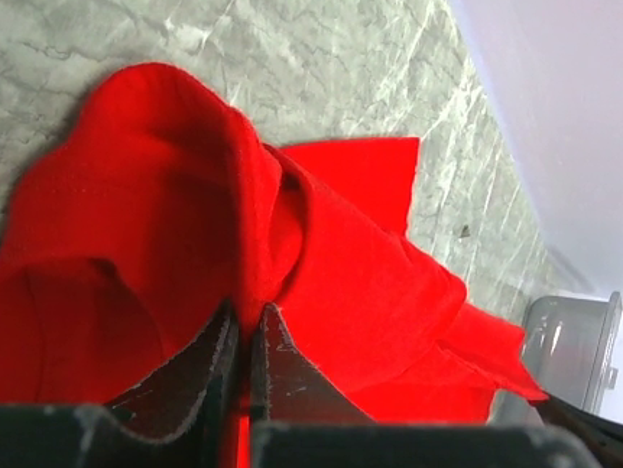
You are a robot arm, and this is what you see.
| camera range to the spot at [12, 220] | 12 cm. |
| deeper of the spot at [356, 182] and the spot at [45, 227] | The spot at [356, 182]. |
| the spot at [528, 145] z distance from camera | 48 cm. |
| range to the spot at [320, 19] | 21 cm. |
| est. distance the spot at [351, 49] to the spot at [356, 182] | 6 cm. |
